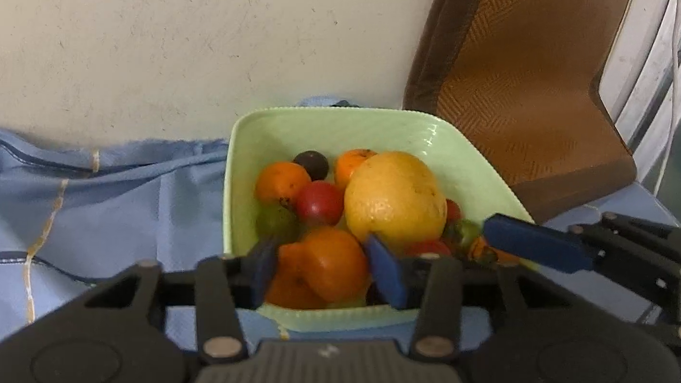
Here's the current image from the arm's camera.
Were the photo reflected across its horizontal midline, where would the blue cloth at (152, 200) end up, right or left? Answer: left
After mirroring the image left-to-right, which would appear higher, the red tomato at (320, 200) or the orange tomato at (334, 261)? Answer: the red tomato
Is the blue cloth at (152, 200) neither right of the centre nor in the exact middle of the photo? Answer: yes
